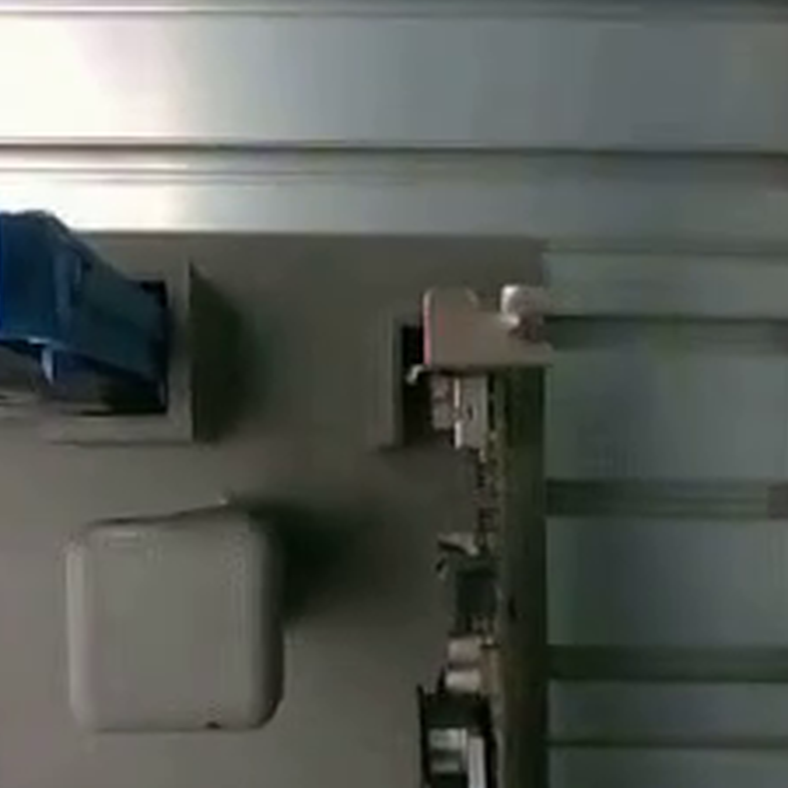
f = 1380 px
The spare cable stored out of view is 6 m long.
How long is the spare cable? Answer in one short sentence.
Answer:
The spare cable is 6 m long.
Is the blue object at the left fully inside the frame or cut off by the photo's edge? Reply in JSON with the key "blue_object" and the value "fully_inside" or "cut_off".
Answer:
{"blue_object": "cut_off"}
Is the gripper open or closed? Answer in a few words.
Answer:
Can't tell; no gripper clearly visible.
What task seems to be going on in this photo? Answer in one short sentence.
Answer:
It looks like a robot workstation for handling or assembling a circuit board, though the exact step isn't clear.
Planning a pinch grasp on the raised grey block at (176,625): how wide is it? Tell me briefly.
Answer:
Somewhere near 0.029 m.
